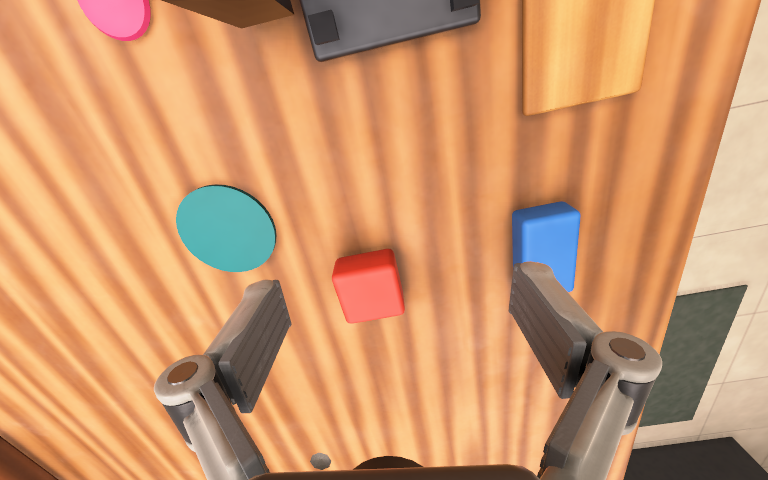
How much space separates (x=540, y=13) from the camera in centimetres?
21.5

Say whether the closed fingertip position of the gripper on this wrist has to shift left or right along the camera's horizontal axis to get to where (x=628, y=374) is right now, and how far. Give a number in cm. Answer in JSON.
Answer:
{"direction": "right", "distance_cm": 5.6}

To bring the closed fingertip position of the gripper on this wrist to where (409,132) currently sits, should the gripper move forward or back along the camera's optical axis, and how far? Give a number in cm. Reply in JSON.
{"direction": "forward", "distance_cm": 12.4}

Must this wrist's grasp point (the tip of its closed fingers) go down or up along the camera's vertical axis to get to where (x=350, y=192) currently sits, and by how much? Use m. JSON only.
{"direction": "up", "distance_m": 0.066}

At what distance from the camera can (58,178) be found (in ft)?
0.890

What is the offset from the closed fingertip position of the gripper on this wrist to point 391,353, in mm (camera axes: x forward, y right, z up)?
(243, 4, -115)

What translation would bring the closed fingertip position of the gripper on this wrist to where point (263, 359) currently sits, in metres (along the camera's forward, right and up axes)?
(-0.023, -0.048, -0.020)

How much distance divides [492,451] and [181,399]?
53.5 cm

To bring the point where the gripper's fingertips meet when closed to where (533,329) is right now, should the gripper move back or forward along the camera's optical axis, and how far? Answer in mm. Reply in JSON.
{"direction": "back", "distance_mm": 23}

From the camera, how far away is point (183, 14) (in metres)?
0.219

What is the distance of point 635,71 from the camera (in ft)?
0.765

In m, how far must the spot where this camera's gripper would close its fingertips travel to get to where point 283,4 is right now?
0.185

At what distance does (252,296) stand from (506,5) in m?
0.253

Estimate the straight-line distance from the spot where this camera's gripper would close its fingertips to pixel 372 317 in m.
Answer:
0.175

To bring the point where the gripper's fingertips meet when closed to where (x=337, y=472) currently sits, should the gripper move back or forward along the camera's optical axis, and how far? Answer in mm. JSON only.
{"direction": "back", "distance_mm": 102}

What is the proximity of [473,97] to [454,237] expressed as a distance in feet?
0.410

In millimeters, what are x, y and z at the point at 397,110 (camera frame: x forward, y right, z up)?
(250, 11, 104)

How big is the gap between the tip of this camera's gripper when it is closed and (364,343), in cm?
25.7

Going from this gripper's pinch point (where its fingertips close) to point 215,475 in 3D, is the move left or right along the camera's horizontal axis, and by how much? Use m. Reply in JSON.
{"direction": "left", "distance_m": 0.044}

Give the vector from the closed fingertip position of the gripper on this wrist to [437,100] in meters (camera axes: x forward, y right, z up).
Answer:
(0.113, 0.037, 0.134)
